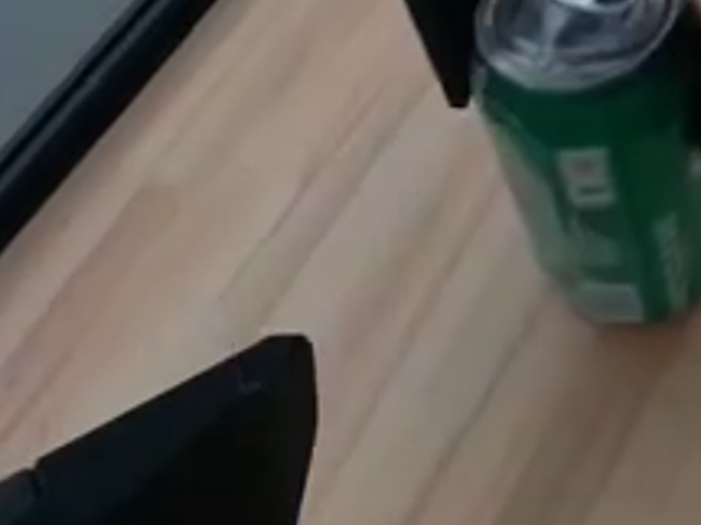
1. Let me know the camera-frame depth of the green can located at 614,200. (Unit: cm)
The camera is separated from the green can located at 614,200 by 27.6 cm.
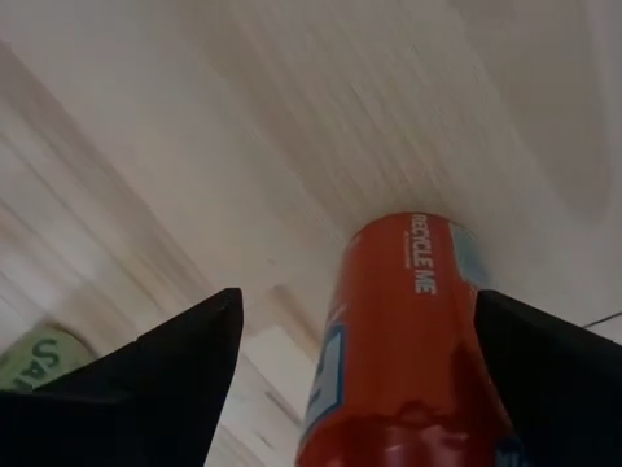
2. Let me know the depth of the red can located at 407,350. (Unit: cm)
The camera is separated from the red can located at 407,350 by 11.0 cm.
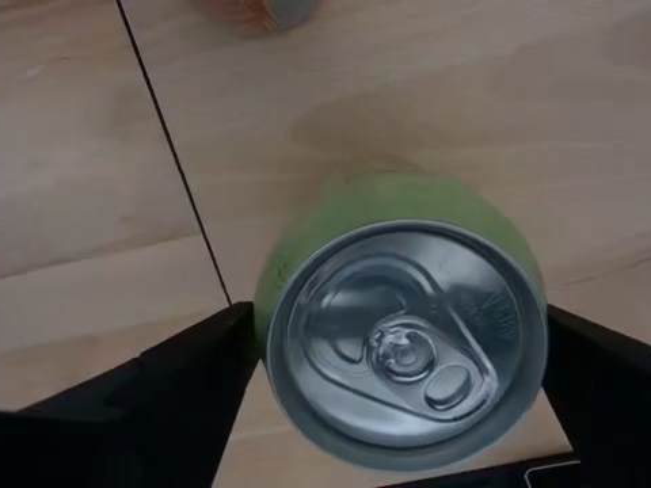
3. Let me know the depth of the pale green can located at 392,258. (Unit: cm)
The camera is separated from the pale green can located at 392,258 by 8.5 cm.
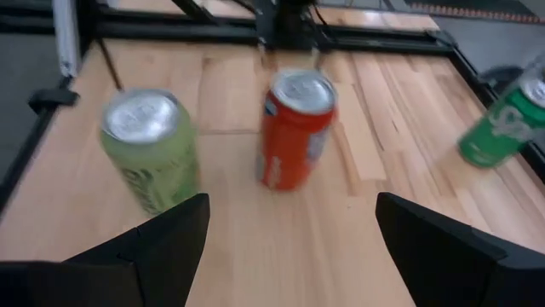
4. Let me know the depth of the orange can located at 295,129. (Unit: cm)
The camera is separated from the orange can located at 295,129 by 22.2 cm.
